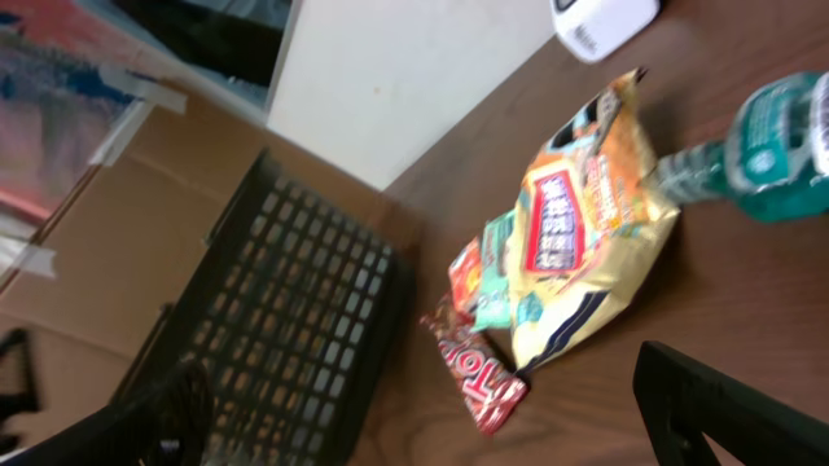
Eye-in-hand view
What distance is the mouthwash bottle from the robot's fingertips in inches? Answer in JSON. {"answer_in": 8}
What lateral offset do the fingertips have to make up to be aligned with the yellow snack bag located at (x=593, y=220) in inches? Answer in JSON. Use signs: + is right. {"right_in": 5}
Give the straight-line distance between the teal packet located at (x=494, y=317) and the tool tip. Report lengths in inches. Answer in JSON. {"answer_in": 11}
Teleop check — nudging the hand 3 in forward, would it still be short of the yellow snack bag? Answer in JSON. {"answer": true}
